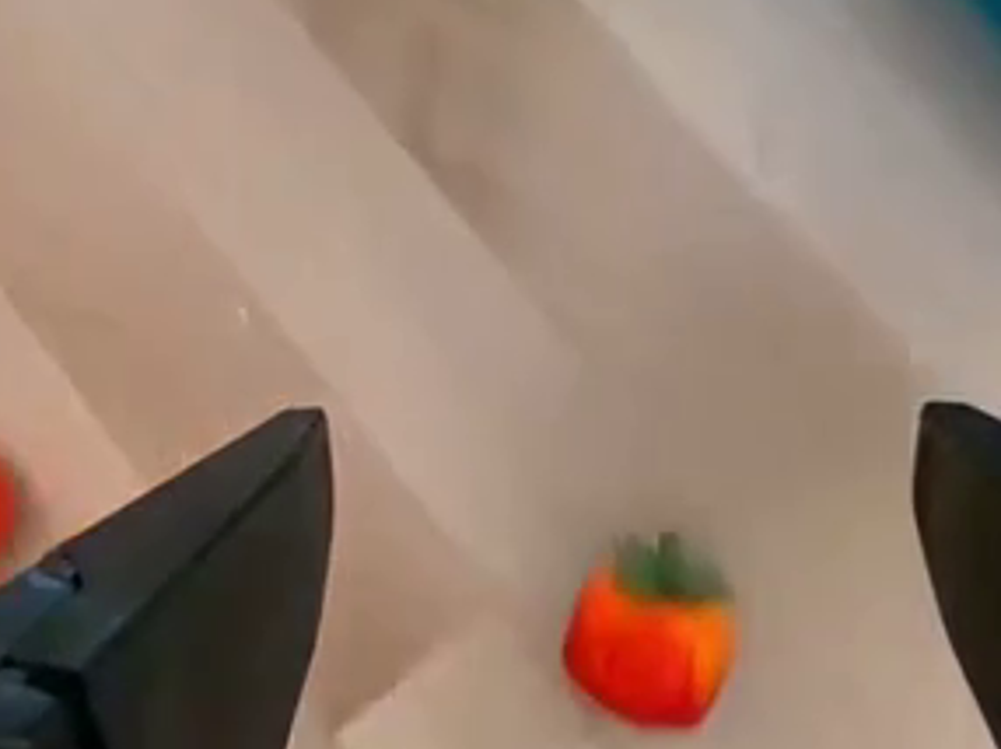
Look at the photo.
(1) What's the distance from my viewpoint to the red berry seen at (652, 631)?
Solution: Estimated at 196 mm.
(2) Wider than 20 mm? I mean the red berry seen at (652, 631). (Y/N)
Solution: Y.
